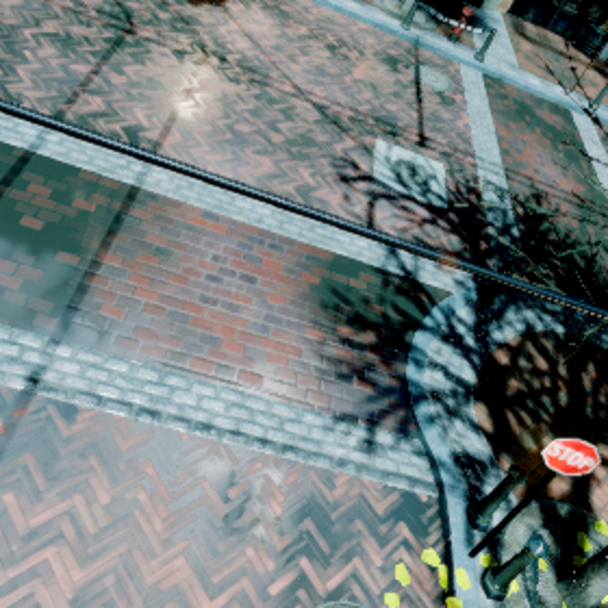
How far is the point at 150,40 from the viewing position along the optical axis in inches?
453

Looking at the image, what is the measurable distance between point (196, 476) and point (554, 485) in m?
3.98

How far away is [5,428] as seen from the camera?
6.71 metres

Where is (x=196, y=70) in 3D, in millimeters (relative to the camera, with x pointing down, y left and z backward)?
(-3917, 1787, -11375)

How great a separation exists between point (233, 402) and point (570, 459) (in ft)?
11.0

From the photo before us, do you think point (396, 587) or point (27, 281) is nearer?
point (396, 587)

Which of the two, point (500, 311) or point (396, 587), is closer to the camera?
point (396, 587)

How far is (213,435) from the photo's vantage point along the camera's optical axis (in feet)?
24.0

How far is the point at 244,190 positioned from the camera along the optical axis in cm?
169

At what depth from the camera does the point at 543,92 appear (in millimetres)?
15920

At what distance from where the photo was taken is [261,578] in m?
6.63

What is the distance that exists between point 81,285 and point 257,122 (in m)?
4.39

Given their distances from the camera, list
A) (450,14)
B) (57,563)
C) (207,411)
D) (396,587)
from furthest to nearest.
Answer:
1. (450,14)
2. (207,411)
3. (396,587)
4. (57,563)

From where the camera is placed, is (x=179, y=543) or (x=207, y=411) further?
(x=207, y=411)

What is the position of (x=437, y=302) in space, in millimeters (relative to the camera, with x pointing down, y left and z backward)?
(-59, -1867, -9652)

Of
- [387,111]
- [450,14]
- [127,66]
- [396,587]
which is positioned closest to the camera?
[396,587]

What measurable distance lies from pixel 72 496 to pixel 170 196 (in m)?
3.96

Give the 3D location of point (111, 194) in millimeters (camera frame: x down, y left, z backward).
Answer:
(-1422, 2333, -8889)

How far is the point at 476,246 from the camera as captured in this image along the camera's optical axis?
428 inches

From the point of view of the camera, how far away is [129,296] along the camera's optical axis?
8004mm

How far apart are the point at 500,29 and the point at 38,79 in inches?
516

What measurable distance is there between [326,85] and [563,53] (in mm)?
9944

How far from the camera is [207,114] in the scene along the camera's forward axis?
10.7m
